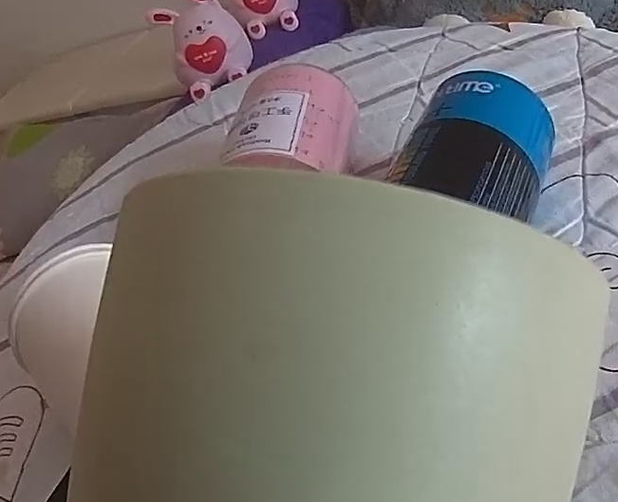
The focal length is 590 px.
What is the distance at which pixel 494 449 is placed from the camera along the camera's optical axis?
64 mm

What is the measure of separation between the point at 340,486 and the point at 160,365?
2.5 cm

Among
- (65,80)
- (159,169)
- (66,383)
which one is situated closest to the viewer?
(66,383)

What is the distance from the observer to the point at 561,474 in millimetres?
73

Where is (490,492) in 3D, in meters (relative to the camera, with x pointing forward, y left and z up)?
(0.064, -0.022, -0.029)

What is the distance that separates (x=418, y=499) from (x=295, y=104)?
0.24 m

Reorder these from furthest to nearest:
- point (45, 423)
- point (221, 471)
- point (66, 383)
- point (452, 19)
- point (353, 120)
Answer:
point (452, 19), point (353, 120), point (45, 423), point (66, 383), point (221, 471)

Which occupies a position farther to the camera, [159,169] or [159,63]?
[159,63]

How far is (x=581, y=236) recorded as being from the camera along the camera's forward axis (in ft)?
0.81

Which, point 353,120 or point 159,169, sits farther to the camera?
point 159,169

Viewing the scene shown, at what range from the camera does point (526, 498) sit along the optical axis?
2.65 inches

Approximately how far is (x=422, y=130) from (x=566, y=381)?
0.18 meters

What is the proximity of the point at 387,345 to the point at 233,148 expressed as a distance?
8.24 inches

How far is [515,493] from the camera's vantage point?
66mm

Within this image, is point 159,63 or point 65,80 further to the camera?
point 65,80

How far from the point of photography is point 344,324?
0.203 ft

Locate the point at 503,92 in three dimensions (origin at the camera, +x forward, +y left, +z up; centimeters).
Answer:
(24.3, -8.5, 7.1)

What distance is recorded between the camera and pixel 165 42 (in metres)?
1.38

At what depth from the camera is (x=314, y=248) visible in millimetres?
63

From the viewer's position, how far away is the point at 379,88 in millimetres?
389

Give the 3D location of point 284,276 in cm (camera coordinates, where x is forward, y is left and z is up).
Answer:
(6.3, 0.3, -0.3)

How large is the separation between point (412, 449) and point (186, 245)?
0.04 m

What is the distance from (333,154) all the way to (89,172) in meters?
0.93
